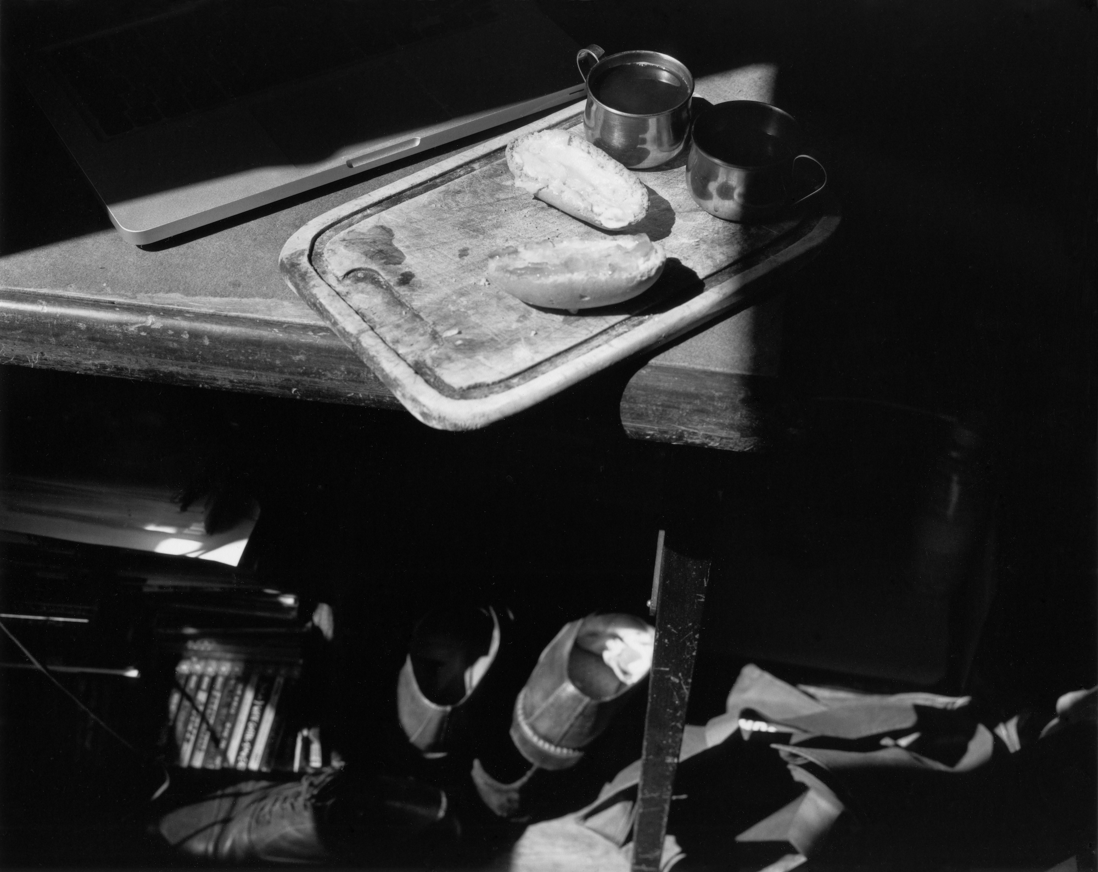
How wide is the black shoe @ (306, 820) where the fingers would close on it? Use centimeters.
9.1 centimeters
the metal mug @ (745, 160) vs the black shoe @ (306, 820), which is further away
The black shoe
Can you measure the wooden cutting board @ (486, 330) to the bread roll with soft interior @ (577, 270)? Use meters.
0.080 meters
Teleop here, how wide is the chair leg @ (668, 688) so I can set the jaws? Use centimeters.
3.4 centimeters
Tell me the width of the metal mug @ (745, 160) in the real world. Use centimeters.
9.3 centimeters
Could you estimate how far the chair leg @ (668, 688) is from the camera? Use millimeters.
1137 millimeters
